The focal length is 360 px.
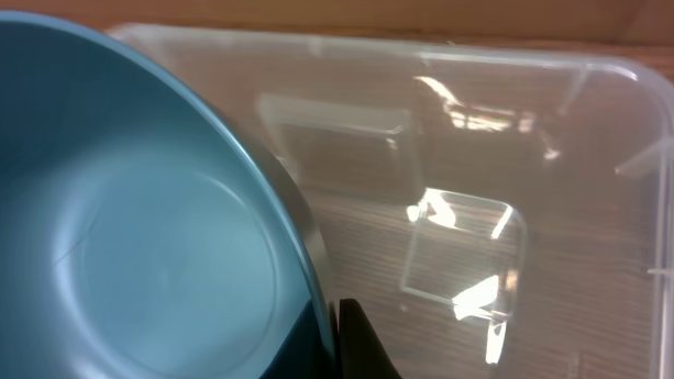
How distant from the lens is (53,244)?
5.18 inches

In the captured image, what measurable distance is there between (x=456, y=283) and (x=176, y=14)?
0.381 meters

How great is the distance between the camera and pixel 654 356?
0.660 ft

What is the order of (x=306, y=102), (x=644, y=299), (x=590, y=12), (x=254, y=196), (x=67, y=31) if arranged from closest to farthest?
(x=67, y=31) < (x=254, y=196) < (x=306, y=102) < (x=644, y=299) < (x=590, y=12)

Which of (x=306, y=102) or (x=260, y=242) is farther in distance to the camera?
(x=306, y=102)

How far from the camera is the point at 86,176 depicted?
0.424ft

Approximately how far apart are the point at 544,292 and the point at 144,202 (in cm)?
23.0

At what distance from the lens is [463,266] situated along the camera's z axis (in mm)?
240

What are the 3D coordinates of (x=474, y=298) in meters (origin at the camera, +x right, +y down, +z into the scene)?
(0.089, 0.070, 0.232)

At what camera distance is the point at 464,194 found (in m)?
0.256

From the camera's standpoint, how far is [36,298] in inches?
5.10

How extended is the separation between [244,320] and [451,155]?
199mm

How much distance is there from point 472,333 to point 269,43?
206mm

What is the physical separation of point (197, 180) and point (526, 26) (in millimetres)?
276

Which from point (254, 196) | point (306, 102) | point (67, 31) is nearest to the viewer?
point (67, 31)

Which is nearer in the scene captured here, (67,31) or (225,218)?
(67,31)

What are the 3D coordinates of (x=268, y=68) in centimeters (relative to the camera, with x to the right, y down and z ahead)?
(-3.4, -6.0, 17.7)

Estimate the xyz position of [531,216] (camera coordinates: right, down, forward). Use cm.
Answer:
(13.0, 1.8, 24.1)

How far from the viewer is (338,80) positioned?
0.170 meters

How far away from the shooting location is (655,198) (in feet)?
0.746

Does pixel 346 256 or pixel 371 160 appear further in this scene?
pixel 346 256

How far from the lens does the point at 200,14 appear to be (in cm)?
36.6

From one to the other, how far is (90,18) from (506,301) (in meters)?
0.534
